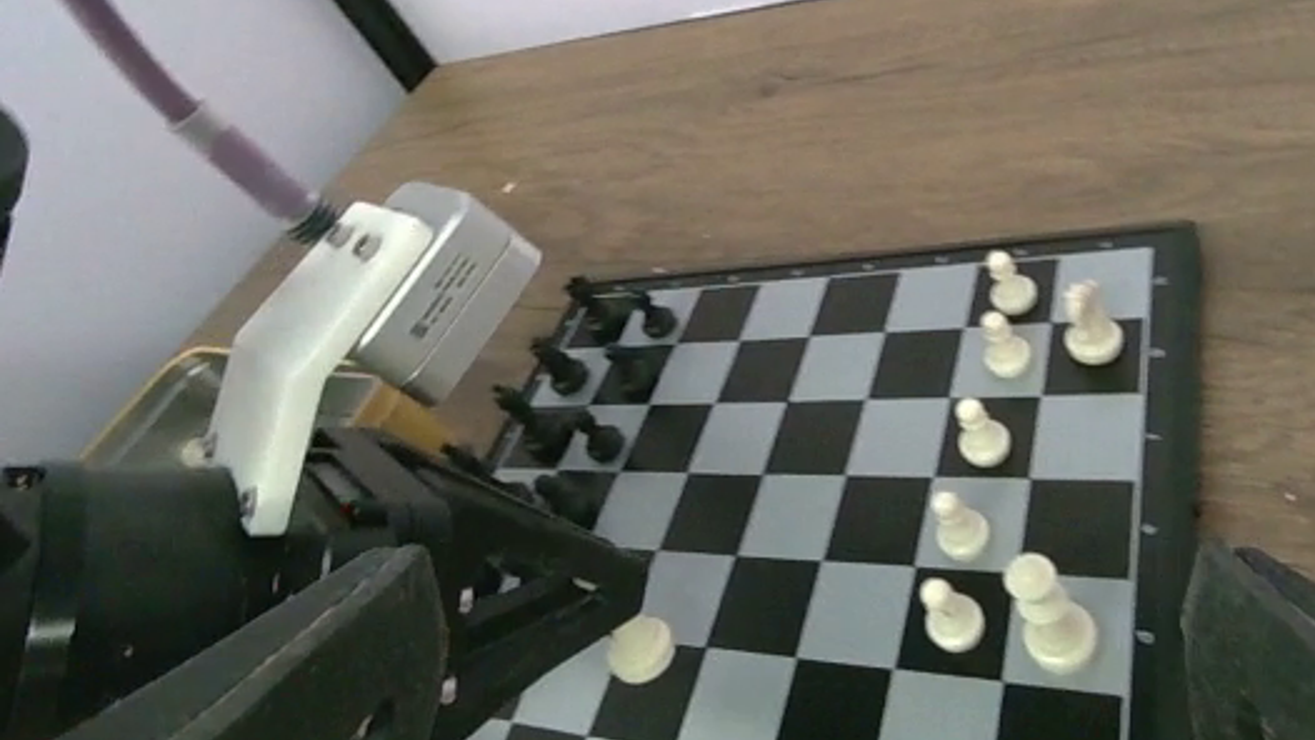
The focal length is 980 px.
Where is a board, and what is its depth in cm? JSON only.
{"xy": [803, 731], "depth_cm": 27.5}
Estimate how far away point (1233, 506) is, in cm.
28.7
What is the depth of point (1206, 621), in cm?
9.1
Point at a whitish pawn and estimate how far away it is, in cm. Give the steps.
Pixel: (1013, 293)
Opposite edges: (1008, 254), (1016, 316)
Size in the image = sqrt((1016 - 1008)^2 + (316 - 254)^2) = 63 px
Physical size: about 2.3 cm
Distance = focal length * physical size / size in the image = 980 * 2.3 / 63 = 35.8 cm
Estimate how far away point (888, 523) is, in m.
0.31
